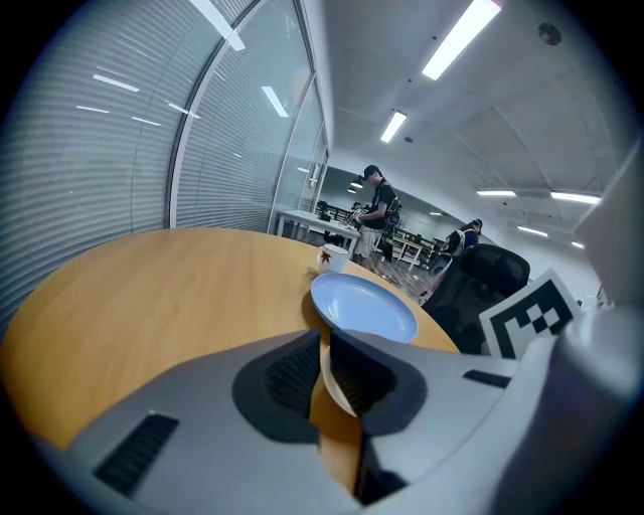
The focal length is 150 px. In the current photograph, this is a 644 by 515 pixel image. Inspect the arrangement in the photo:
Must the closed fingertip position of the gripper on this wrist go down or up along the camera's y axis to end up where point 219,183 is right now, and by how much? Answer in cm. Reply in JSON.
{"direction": "up", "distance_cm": 49.1}

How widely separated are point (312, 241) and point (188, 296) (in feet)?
12.353

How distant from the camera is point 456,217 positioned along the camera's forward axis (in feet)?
14.228

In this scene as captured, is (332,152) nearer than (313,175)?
No

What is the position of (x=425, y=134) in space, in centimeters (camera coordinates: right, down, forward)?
(270.1, -328.9, 290.0)

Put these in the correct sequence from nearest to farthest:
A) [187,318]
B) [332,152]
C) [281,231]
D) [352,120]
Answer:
[187,318] → [281,231] → [352,120] → [332,152]

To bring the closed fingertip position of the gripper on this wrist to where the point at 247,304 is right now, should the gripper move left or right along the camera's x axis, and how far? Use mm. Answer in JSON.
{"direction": "left", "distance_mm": 155}

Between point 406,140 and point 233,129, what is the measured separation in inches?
138.65

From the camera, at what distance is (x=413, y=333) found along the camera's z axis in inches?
9.87

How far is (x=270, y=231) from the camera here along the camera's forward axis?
5.772ft

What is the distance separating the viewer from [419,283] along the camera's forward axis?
130.04 inches

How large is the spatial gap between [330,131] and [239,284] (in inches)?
158.97

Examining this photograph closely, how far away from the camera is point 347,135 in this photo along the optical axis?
377.0 cm

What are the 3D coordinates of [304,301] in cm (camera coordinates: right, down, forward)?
(-4.3, 9.8, 33.0)

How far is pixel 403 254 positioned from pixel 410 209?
171.0 centimetres

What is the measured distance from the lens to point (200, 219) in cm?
69.3

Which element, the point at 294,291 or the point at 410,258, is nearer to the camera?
the point at 294,291

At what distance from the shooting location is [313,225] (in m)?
1.829

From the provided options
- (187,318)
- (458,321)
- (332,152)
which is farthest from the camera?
(332,152)

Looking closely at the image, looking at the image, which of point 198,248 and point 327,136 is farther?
point 327,136

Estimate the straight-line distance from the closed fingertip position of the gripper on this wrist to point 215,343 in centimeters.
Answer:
18.7

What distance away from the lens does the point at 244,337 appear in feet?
0.658

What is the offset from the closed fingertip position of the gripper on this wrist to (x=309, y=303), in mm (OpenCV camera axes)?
(-39, 49, 219)

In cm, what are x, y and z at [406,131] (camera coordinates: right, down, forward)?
(227.2, -348.9, 313.9)

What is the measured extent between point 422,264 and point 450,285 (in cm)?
524.1

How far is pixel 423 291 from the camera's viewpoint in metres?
2.872

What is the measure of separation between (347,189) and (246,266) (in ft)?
18.634
